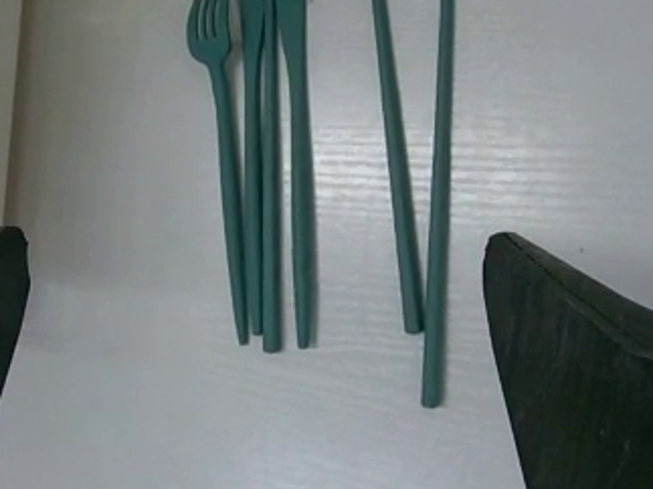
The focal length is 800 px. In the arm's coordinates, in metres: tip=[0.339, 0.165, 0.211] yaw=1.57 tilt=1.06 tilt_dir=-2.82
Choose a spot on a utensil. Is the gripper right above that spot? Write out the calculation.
Utensil: pixel (294, 1)
Going straight down, the gripper lands at: (506, 237)
Error right in the image ≈ -0.092 m
Error up in the image ≈ 0.107 m
Image right, in the arm's axes = (cos(yaw), sin(yaw)) = (cos(1.57), sin(1.57)) = (0.001, 1.000)
Image up, in the arm's axes = (-sin(yaw), cos(yaw)) = (-1.000, 0.001)
Move = error right * image right + error up * image up = -0.092 * (0.001, 1.000) + 0.107 * (-1.000, 0.001) = (-0.107, -0.092) m
New position = tip + move = (0.339, 0.165) + (-0.107, -0.092) = (0.232, 0.073) m
Distance to move = sqrt((-0.107)^2 + (-0.092)^2) = 0.141 m
Lined up (within 0.02 m)? 0.141 >= 0.02, so no
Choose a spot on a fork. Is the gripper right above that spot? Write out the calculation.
Fork: pixel (209, 15)
Going straight down, the gripper lands at: (506, 237)
Error right in the image ≈ -0.134 m
Error up in the image ≈ 0.104 m
Image right, in the arm's axes = (cos(yaw), sin(yaw)) = (cos(1.57), sin(1.57)) = (0.001, 1.000)
Image up, in the arm's axes = (-sin(yaw), cos(yaw)) = (-1.000, 0.001)
Move = error right * image right + error up * image up = -0.134 * (0.001, 1.000) + 0.104 * (-1.000, 0.001) = (-0.104, -0.134) m
New position = tip + move = (0.339, 0.165) + (-0.104, -0.134) = (0.235, 0.031) m
Distance to move = sqrt((-0.104)^2 + (-0.134)^2) = 0.170 m
Lined up (within 0.02 m)? 0.170 >= 0.02, so no
